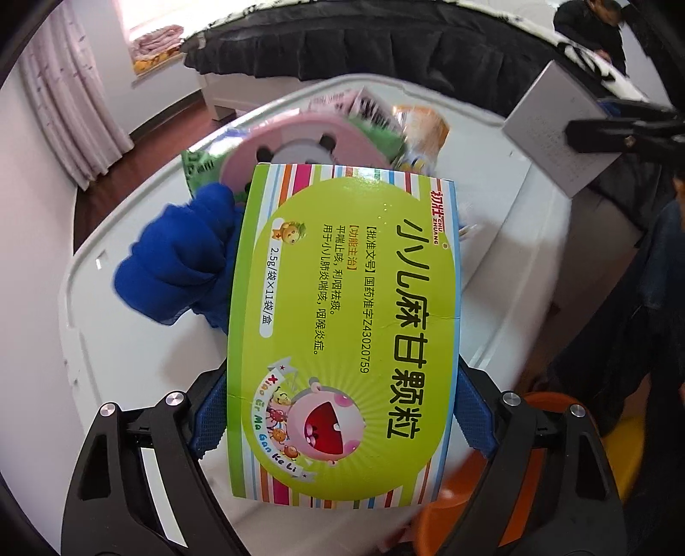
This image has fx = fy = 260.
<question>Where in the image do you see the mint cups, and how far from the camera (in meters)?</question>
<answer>Not found</answer>
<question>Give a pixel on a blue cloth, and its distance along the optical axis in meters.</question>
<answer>(180, 256), 0.098 m</answer>
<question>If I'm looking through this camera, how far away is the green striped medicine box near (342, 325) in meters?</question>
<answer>0.080 m</answer>
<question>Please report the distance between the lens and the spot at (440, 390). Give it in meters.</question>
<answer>0.078 m</answer>
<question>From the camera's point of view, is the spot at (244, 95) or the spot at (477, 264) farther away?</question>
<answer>The spot at (244, 95)</answer>
